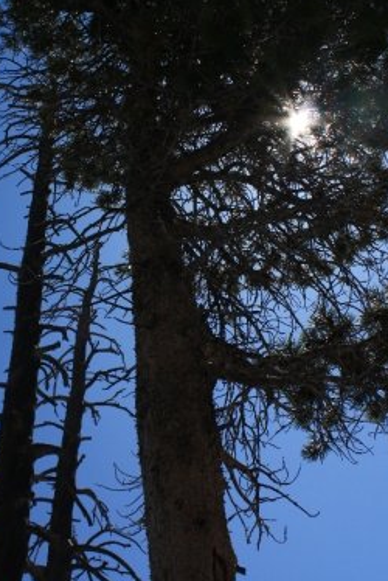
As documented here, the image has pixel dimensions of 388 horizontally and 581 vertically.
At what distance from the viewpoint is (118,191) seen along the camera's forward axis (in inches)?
241

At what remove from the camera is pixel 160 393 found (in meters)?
5.05

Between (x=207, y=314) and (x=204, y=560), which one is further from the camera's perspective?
(x=207, y=314)

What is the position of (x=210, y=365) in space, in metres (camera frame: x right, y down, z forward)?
(0.11, 0.50, 5.27)

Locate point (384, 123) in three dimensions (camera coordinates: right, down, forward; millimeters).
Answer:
(1611, -1412, 6541)

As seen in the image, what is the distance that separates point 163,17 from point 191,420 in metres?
2.96

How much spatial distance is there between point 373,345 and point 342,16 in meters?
2.45

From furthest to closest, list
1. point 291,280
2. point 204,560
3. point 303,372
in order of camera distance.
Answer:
point 291,280
point 303,372
point 204,560

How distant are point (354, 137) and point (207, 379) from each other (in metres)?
2.52

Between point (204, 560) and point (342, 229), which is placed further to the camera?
point (342, 229)

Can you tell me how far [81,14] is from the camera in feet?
20.1

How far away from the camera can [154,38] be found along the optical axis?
18.7ft

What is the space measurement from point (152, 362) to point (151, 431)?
0.46 m

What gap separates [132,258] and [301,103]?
1.75m

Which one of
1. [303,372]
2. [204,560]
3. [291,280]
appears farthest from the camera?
[291,280]

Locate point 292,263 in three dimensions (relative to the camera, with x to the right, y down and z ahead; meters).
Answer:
(0.82, -0.23, 6.47)

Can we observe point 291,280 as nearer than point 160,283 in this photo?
No

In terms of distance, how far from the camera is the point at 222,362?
17.6ft

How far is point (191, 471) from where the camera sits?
4773mm

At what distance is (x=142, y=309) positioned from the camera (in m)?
5.44

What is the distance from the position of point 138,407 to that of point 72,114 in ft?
8.40

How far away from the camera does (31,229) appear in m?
6.76

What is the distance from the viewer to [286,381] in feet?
17.5
